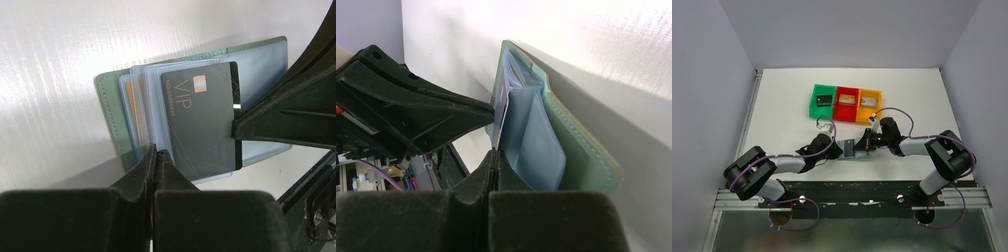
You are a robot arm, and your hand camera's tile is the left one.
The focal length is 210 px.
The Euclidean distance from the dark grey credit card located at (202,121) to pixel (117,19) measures 0.093 m.
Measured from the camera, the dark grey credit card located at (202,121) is 0.146 m away.
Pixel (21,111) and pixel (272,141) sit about 0.165 m from each other.
